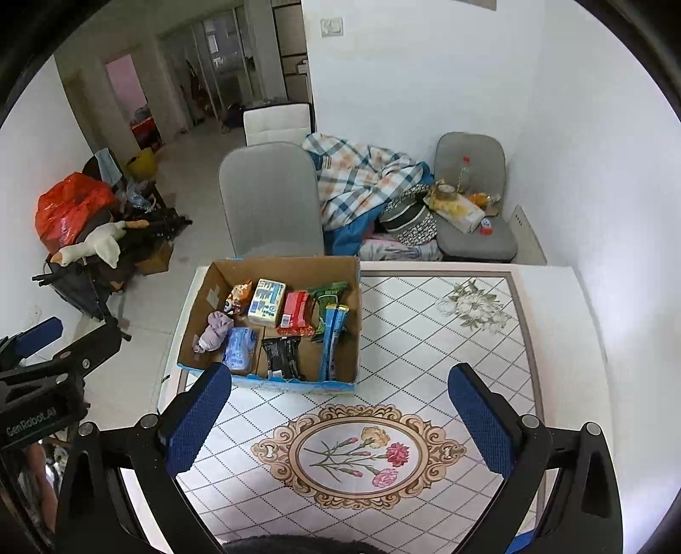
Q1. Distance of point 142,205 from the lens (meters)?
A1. 1.549 m

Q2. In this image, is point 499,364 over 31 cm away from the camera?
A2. Yes

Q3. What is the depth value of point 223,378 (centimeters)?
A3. 10.2 cm

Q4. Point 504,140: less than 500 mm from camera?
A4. No

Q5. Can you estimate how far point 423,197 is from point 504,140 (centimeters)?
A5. 53.6 cm

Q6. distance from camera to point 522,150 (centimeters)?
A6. 87.4 cm

